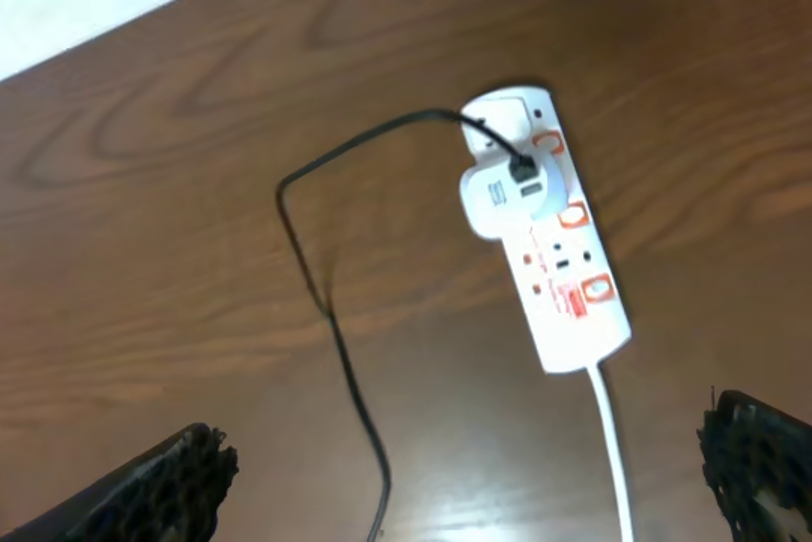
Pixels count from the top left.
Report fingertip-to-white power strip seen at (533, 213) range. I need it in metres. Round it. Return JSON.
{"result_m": 0.24}

